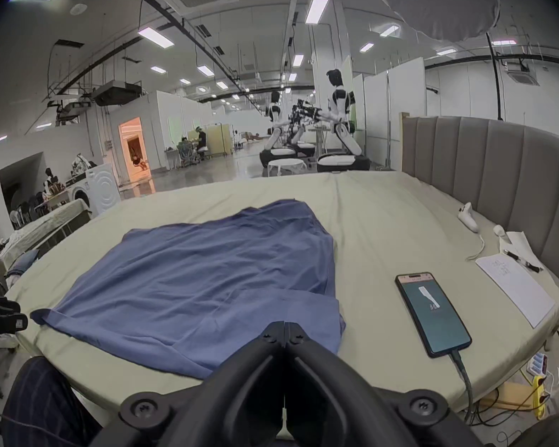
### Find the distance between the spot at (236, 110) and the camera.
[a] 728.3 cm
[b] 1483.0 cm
a

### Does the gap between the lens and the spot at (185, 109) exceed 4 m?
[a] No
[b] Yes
b

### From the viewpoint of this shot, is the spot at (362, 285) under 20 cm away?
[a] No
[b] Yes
a

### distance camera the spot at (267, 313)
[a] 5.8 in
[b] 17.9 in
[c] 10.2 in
c

